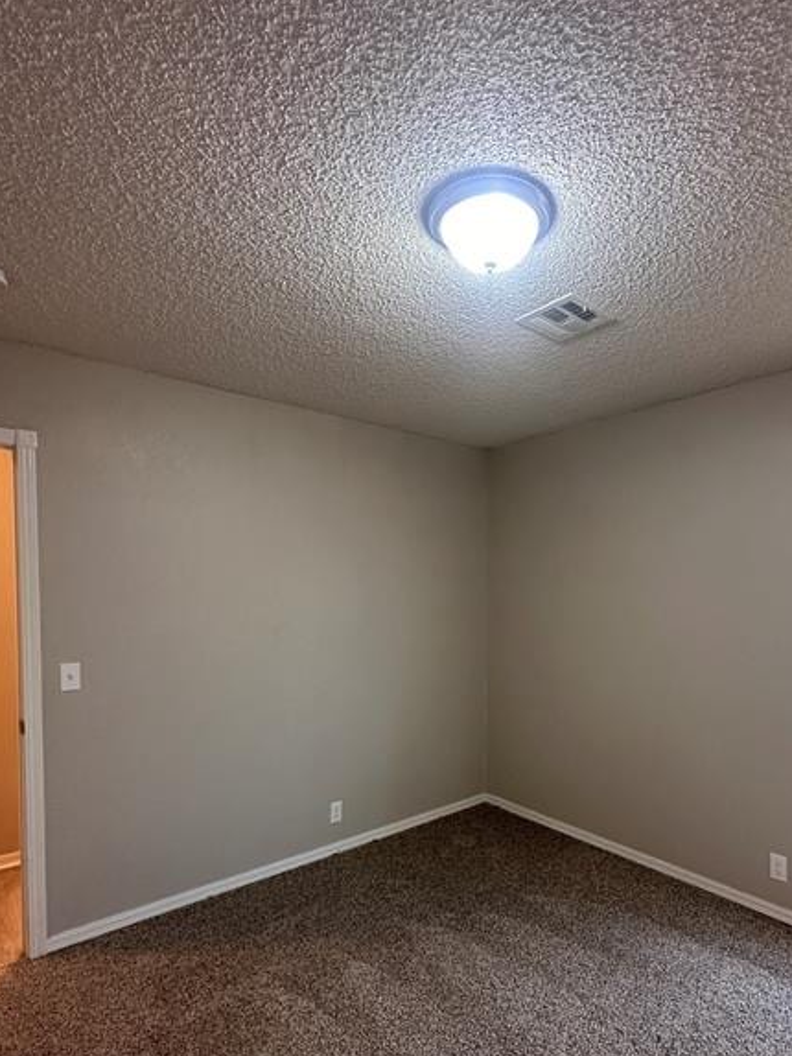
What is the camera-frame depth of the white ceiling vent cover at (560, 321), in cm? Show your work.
Edges: (517, 321), (615, 321)
Actual size across the line of sight ≈ 36.0 cm
Size in pixels = 615 − 517 = 98 px
Focal length ≈ 610 px
Depth = focal length × actual size ÷ size in pixels = 610 × 36.0 ÷ 98 = 224.1 cm
